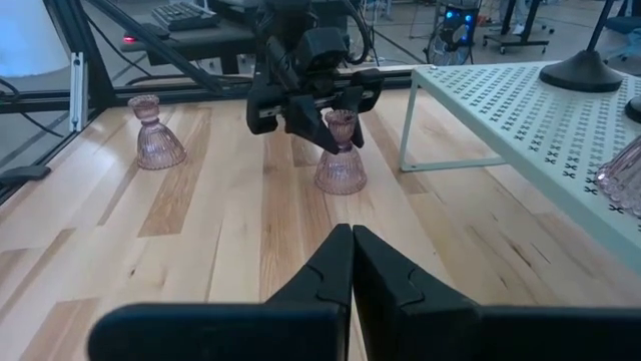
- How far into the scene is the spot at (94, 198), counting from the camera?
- 406 mm.
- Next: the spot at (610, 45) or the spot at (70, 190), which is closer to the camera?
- The spot at (70, 190).
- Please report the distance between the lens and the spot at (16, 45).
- 3064 mm.
